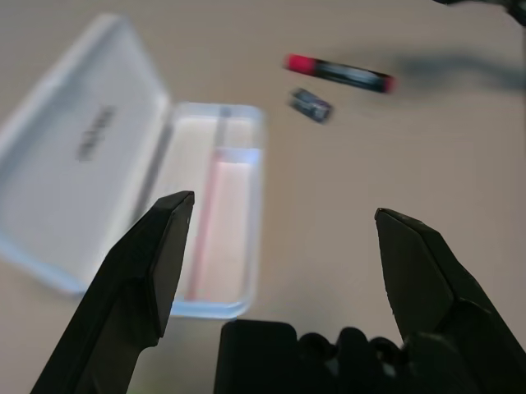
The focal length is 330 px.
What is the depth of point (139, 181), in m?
0.258
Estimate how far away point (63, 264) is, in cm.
17.9
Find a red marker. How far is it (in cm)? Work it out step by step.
Pixel: (370, 80)
Opposite edges: (285, 60), (392, 85)
Size in pixels = sqrt((392 - 285)^2 + (85 - 60)^2) = 110 px
Real size: about 12.5 cm
Distance = focal length * real size / size in pixels = 330 * 12.5 / 110 = 37.5 cm
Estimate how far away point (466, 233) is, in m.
0.225
